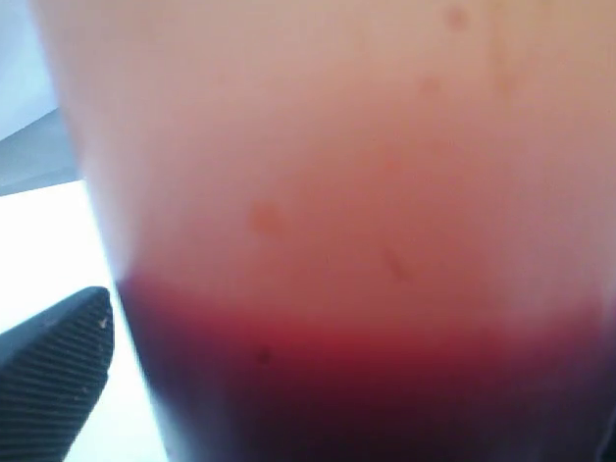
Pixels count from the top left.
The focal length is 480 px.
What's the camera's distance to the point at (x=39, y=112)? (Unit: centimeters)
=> Roughly 73.2 cm.
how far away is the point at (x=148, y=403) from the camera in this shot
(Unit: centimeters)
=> Looks like 15.2 cm.
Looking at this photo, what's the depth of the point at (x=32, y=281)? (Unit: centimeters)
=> The camera is 21.0 cm from the point at (x=32, y=281).
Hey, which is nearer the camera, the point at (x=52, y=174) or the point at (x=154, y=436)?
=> The point at (x=154, y=436) is closer.
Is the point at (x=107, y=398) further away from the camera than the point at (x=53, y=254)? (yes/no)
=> no
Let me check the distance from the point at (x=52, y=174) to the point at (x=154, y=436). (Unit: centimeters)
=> 76.1 cm
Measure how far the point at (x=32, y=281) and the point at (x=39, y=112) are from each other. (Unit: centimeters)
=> Roughly 63.0 cm.
